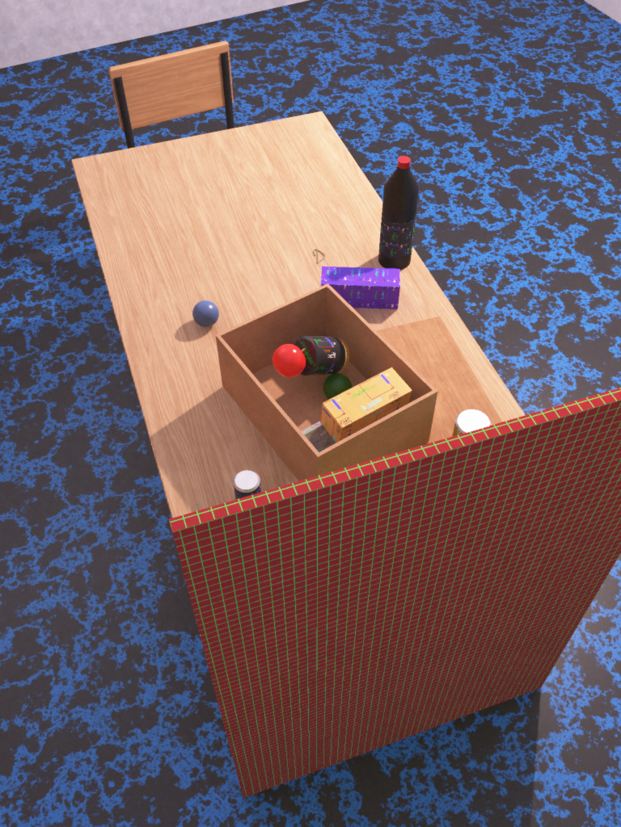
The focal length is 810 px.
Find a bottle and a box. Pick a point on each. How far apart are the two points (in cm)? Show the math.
Bottle: pixel (399, 217), depth ≈ 202.7 cm
Box: pixel (364, 405), depth ≈ 164.7 cm
Gap across the image ≈ 48.9 cm
Depth gap = 202.7 - 164.7 = 38.0 cm
Total distance = sqrt(gap across the image^2 + depth gap^2) = sqrt(48.9^2 + 38.0^2) = 61.9 cm
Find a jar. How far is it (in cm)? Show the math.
Position in the image: (323, 354)
Opposite edges: (321, 336), (321, 374)
Span in the image = 374 - 336 = 38 px
True span ≈ 8.4 cm
Depth = focal length * true span / span in the image = 810 * 8.4 / 38 = 179.1 cm
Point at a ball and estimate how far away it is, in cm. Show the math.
Position in the image: (205, 313)
Opposite edges: (192, 313), (218, 313)
Span in the image = 218 - 192 = 26 px
True span ≈ 6.3 cm
Depth = focal length * true span / span in the image = 810 * 6.3 / 26 = 196.3 cm
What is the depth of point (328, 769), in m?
2.070
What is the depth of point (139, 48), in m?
4.482
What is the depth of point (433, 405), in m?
1.693
